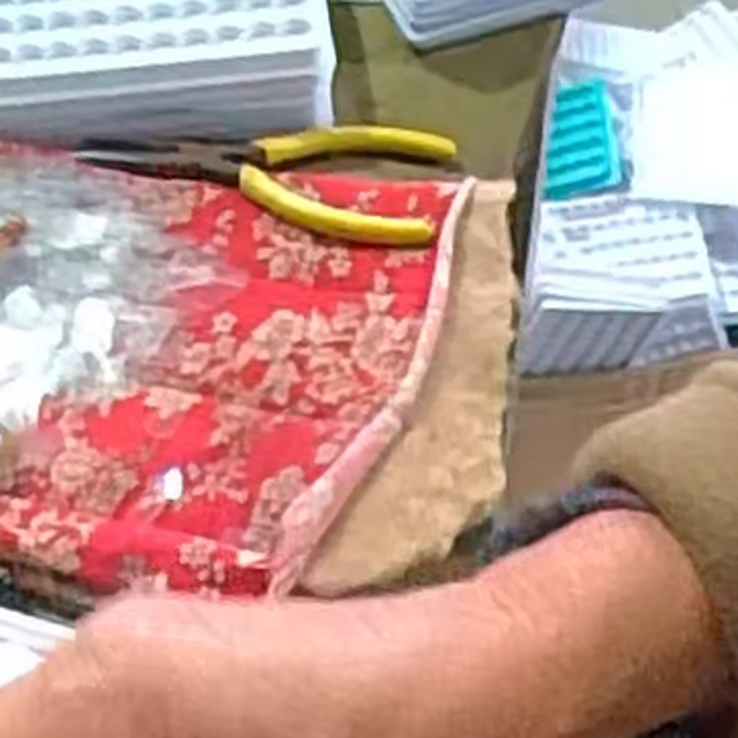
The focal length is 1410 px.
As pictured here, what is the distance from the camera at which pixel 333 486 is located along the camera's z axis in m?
0.39

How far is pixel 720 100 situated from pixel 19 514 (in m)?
0.78

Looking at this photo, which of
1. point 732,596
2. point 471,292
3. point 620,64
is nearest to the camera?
point 732,596

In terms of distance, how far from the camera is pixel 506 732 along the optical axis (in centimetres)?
25.7

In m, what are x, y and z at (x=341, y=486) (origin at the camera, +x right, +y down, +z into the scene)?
(-0.008, 0.033, 0.392)

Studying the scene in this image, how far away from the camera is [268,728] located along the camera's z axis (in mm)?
248

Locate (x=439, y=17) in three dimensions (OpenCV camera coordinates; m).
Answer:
(0.026, -0.129, 0.520)

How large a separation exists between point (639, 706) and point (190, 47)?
0.996 feet

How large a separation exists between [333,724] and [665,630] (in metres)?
0.07

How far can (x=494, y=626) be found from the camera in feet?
0.88

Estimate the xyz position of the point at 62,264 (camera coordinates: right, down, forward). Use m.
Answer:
(-0.097, -0.033, 0.445)

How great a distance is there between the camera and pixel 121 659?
0.817 feet

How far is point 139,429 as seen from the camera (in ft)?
1.35

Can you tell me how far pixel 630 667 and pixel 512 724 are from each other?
0.03 meters

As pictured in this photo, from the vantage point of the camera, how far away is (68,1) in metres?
0.50

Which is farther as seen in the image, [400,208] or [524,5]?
[524,5]

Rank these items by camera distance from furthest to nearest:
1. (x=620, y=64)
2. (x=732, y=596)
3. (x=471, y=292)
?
1. (x=620, y=64)
2. (x=471, y=292)
3. (x=732, y=596)

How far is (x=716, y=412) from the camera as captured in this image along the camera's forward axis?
0.29 meters

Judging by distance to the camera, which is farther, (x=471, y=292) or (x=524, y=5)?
(x=524, y=5)

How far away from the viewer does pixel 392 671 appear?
0.845 ft

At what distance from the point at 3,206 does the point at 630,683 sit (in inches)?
10.72

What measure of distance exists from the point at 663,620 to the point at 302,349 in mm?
188
